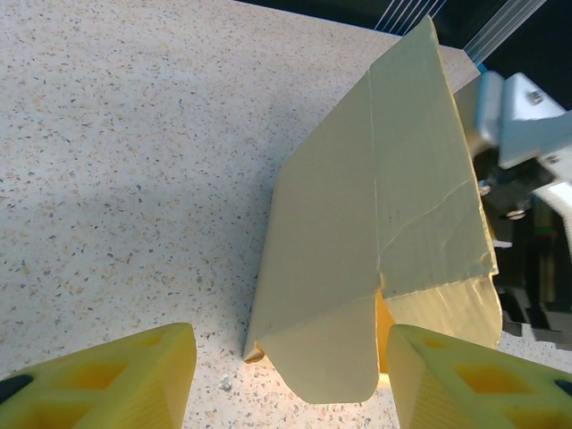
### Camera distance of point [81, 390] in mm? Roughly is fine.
approx. 61 millimetres

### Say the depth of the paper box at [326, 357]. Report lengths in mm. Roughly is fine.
approx. 161 millimetres

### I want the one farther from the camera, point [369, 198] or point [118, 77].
point [118, 77]

